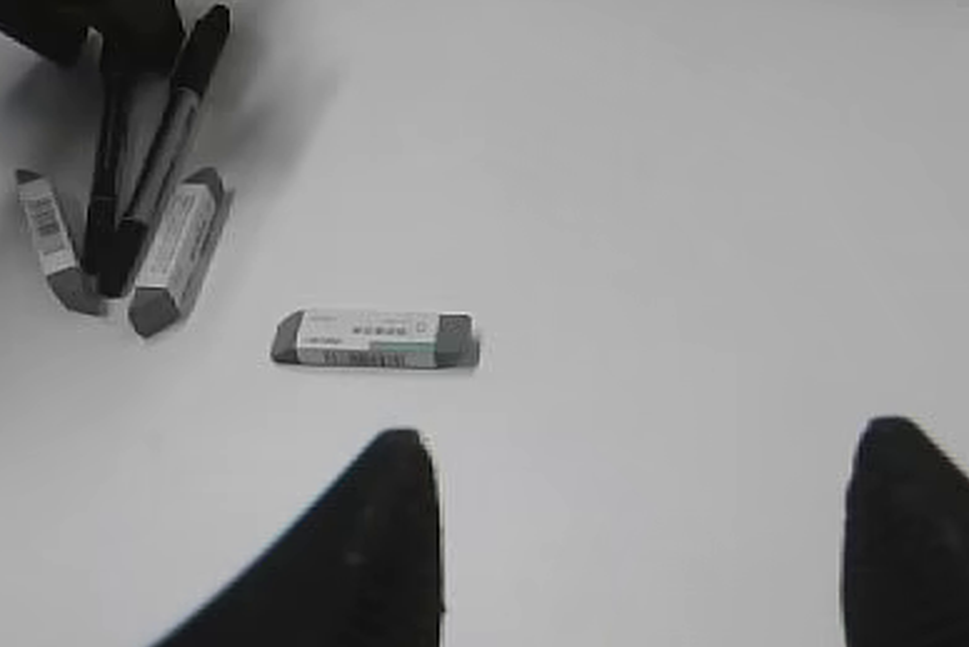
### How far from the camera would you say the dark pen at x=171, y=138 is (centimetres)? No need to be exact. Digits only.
43

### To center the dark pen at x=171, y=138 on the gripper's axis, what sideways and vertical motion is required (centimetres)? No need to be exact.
16 left, 6 down

